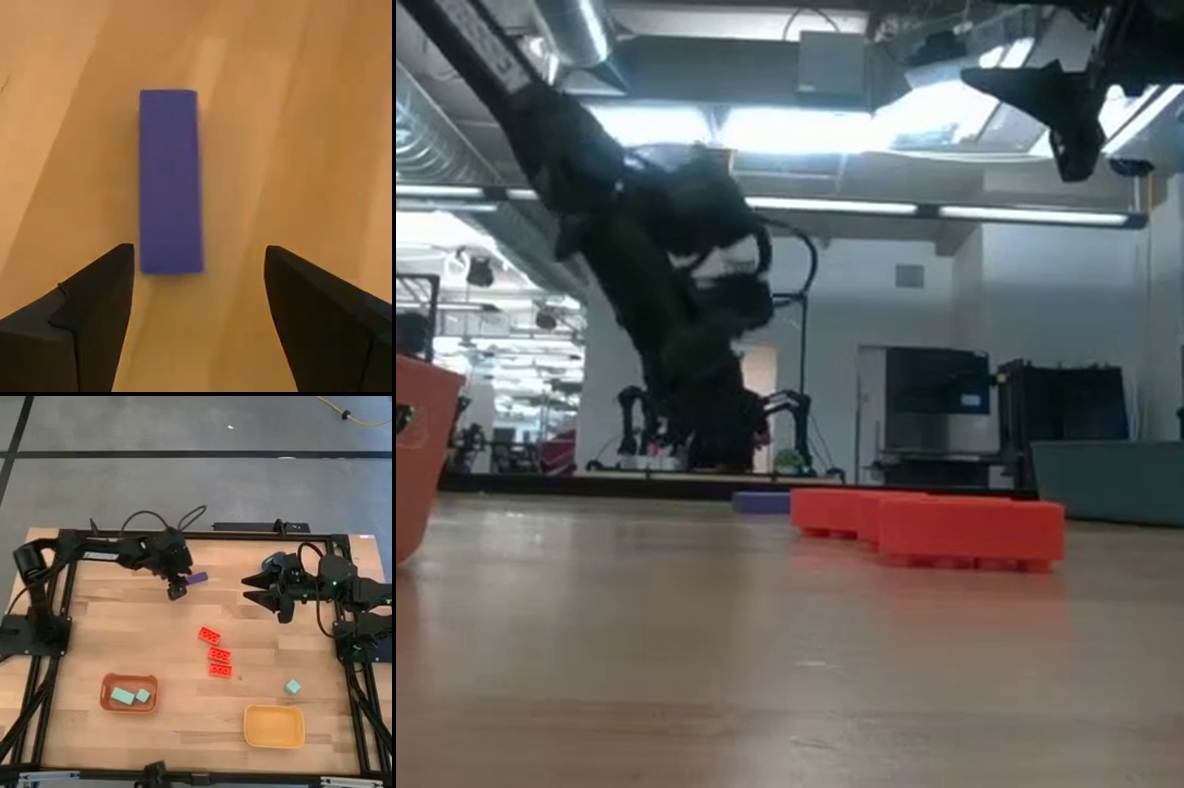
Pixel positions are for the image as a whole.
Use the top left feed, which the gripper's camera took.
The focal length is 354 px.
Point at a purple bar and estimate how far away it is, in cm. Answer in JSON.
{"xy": [170, 179], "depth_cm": 13.7}
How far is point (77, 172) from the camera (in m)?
0.15
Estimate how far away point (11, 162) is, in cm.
15.0
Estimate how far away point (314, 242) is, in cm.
14.9
